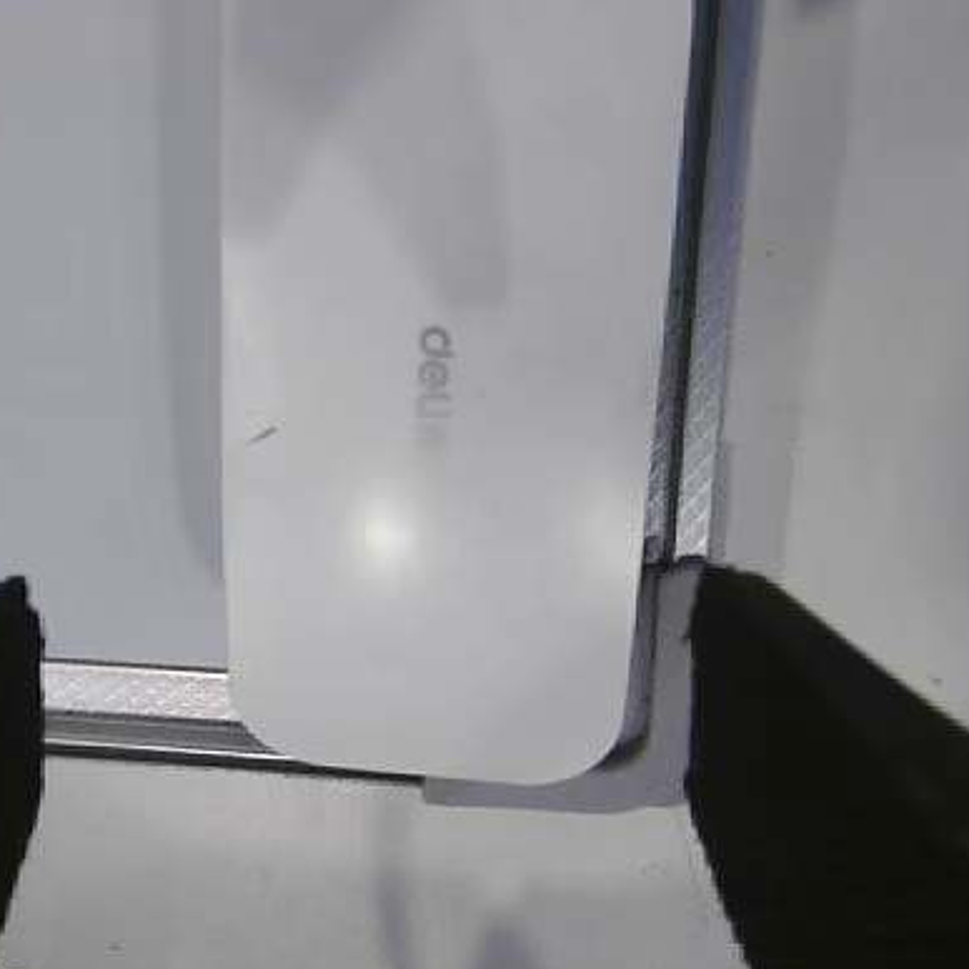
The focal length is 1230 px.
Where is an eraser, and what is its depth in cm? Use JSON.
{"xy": [449, 326], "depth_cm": 17.0}
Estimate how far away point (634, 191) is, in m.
0.164
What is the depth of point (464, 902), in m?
0.249
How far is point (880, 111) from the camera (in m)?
0.192
